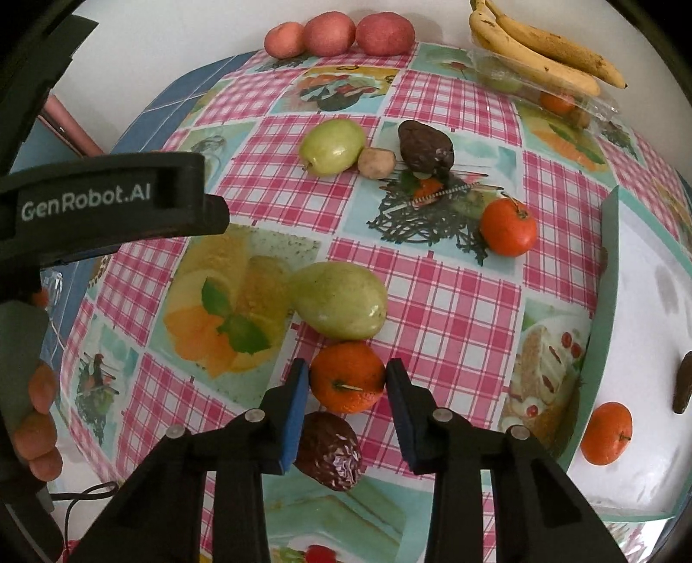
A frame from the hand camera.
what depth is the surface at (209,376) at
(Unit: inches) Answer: 6.1 in.
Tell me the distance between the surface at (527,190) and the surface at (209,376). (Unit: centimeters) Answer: 26.6 cm.
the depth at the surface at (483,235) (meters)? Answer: 0.144 m.
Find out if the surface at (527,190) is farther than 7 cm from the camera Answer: Yes.
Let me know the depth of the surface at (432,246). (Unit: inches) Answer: 6.2 in.
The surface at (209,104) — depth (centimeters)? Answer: 26.5 cm.
